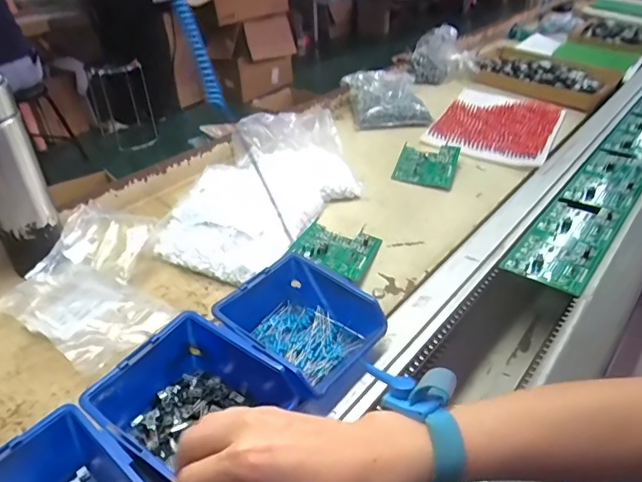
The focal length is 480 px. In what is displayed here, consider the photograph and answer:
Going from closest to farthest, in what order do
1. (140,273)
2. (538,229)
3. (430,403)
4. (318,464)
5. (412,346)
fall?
(318,464)
(430,403)
(412,346)
(140,273)
(538,229)

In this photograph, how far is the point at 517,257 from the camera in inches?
23.57

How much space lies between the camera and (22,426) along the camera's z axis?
1.349ft

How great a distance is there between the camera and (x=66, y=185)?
1666 mm

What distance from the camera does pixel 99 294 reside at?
53.5 cm

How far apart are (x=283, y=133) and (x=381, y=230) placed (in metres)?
0.235

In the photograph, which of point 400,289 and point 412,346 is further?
point 400,289

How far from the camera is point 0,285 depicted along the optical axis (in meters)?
0.555

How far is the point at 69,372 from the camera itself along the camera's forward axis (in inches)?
17.79

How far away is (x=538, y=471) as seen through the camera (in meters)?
0.290

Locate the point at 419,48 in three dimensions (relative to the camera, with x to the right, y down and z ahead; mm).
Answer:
(233, -458, 1136)

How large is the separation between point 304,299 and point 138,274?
0.205m

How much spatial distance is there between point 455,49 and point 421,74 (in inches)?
3.82

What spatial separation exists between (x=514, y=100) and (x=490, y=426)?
2.855 feet

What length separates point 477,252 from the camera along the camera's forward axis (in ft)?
1.957

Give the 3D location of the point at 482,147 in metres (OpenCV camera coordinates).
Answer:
(0.290, -0.168, 0.859)

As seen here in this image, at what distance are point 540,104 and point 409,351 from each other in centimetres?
74.0

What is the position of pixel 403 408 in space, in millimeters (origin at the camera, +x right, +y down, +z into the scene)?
(52, 106, 302)

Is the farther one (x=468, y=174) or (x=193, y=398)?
(x=468, y=174)

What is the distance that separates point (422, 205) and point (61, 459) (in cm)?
54.4

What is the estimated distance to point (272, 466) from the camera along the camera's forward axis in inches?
10.17

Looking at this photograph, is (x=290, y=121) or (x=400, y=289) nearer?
(x=400, y=289)

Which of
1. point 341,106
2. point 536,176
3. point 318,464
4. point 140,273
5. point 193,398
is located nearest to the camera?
point 318,464
